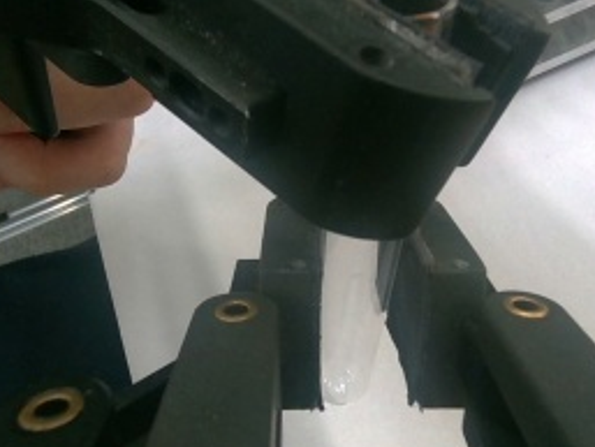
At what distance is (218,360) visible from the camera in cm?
6.4

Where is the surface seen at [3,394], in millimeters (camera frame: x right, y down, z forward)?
(-160, 94, 275)

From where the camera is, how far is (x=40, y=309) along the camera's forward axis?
0.997 feet

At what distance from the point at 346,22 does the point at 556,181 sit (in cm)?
20.7

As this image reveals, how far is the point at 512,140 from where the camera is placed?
0.252 m

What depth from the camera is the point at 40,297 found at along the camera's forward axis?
30.8 cm

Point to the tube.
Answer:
(348, 343)

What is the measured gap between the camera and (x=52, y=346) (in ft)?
0.954

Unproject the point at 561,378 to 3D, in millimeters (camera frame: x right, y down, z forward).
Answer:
(32, 19, 59)

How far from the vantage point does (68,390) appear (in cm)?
6.2

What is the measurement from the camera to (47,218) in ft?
4.072

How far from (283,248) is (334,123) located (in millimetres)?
29

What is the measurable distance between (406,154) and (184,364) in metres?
0.038

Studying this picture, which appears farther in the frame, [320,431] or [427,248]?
[320,431]

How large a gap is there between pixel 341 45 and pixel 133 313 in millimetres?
199

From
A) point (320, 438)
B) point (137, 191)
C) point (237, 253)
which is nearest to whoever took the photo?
point (320, 438)

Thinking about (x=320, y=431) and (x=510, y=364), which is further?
(x=320, y=431)

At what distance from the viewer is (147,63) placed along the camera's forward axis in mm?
70
